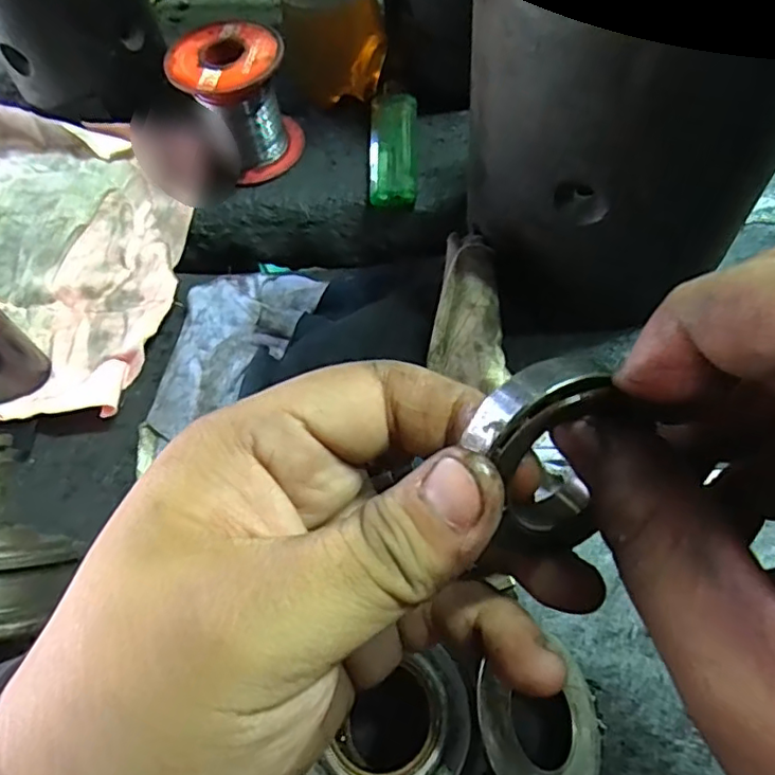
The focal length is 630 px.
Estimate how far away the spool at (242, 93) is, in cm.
30.5
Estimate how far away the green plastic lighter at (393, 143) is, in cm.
31.3
